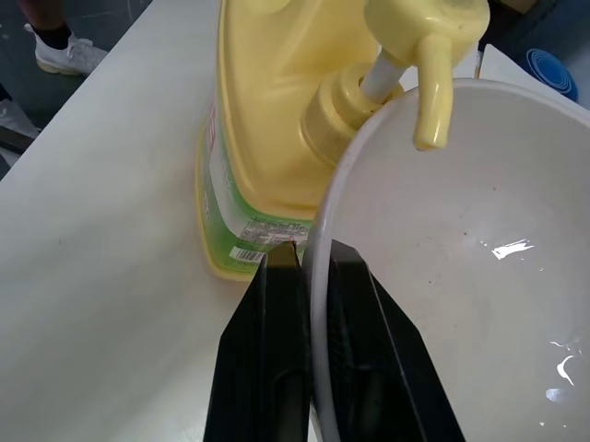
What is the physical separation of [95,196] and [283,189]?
0.18 meters

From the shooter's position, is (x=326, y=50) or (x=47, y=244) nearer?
(x=326, y=50)

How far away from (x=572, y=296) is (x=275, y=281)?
13.0 centimetres

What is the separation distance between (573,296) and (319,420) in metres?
0.13

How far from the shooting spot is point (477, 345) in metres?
0.13

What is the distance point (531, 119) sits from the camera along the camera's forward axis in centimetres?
11.5

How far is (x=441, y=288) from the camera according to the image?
0.14m

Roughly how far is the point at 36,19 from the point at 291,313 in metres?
1.24

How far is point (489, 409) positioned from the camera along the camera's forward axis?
0.414ft

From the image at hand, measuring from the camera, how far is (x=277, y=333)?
0.06m

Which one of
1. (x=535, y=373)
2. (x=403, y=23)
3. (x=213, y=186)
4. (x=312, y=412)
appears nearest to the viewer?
(x=312, y=412)

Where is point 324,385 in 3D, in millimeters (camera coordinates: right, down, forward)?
(6, 30, 66)

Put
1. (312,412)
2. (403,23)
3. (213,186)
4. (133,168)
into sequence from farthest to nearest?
(133,168) > (213,186) > (403,23) > (312,412)

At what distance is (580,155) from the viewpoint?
12.0 centimetres

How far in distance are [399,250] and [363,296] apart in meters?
0.07

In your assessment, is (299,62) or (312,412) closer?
(312,412)

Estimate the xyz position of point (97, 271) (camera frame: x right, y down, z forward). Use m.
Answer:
(-0.127, 0.033, 0.237)

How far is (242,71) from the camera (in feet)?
0.48

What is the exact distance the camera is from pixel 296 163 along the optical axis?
13.9 centimetres

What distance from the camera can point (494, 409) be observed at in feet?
0.42

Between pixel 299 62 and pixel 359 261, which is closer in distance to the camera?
pixel 359 261

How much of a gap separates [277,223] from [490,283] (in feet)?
0.29

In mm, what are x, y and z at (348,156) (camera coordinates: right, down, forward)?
(13, -15, 85)
